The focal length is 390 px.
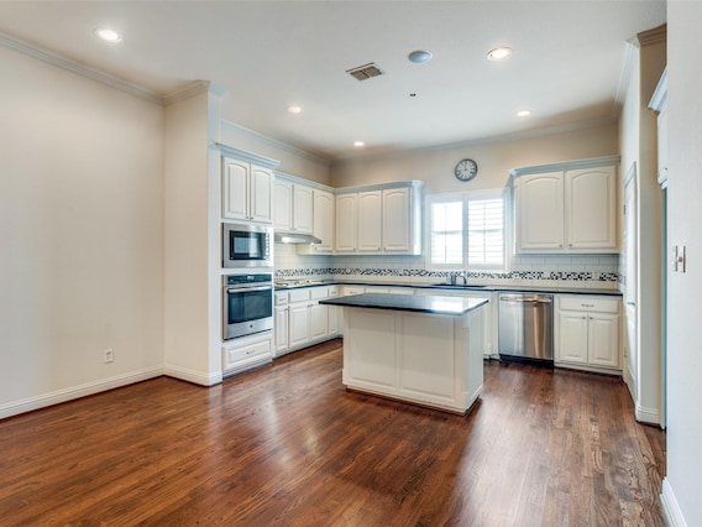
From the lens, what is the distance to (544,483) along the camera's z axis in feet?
7.38

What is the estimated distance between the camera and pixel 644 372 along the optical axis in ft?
10.1

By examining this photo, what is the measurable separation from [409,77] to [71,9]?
2739mm

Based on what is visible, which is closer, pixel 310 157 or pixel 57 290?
pixel 57 290

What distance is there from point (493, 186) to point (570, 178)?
42.0 inches

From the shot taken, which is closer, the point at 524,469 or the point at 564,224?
the point at 524,469

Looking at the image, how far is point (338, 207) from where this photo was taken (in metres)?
6.57

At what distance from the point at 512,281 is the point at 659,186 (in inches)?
104

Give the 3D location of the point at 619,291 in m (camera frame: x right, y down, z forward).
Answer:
(3.12, 0.32, 4.61)

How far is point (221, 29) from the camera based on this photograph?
2.97m

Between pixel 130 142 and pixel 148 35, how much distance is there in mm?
1276

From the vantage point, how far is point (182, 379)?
413cm

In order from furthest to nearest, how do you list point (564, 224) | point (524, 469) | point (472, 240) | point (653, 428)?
point (472, 240)
point (564, 224)
point (653, 428)
point (524, 469)

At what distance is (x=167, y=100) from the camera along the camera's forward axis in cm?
422

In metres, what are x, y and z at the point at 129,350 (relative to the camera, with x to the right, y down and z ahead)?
(-2.27, 0.89, 3.95)

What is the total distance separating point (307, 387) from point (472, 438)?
1.71m

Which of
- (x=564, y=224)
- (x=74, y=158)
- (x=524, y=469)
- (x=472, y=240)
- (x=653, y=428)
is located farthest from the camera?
(x=472, y=240)

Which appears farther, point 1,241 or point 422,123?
point 422,123

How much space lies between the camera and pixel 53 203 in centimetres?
336

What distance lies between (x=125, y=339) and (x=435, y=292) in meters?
3.82

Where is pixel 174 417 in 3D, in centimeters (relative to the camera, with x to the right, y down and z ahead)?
(-144, 126, 316)

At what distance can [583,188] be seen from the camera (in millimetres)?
4665

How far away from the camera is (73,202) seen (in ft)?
11.5
